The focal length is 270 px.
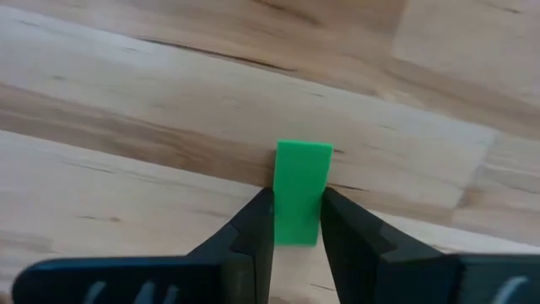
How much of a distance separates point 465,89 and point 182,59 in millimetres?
91

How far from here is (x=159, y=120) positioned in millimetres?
89

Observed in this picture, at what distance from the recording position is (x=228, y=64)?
0.08 metres

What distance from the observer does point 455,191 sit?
0.10m

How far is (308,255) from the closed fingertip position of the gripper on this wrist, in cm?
2.4

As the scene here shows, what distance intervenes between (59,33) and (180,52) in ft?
0.11

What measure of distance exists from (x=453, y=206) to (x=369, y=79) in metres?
0.06

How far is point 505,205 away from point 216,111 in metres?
0.12

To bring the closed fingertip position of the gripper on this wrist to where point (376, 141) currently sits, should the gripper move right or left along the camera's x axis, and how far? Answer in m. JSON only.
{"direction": "right", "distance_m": 0.024}

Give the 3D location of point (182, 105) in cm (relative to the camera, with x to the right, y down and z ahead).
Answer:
(-3.0, -1.5, 8.7)

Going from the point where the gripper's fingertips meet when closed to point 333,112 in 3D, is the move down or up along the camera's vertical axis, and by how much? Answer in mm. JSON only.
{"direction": "up", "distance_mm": 31}

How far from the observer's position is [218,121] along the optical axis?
0.09 meters

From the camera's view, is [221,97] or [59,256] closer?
[221,97]

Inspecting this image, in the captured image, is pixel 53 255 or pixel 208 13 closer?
pixel 208 13

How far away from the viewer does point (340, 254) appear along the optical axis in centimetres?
8.3

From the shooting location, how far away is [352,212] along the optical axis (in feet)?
0.27

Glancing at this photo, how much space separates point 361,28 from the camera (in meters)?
0.08

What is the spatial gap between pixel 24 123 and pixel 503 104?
15.8 centimetres

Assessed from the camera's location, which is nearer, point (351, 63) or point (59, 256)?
point (351, 63)

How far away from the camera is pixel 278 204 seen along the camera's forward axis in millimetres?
100

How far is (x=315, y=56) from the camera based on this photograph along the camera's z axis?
8.3 cm

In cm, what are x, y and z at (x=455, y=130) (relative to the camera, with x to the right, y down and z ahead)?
(6.2, -0.7, 9.4)

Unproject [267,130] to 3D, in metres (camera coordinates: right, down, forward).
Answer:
(-0.003, -0.007, 0.091)

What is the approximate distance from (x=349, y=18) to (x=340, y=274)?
0.08 m

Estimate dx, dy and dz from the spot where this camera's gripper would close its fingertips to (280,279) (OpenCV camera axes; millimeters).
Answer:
(-9, 35, 6)
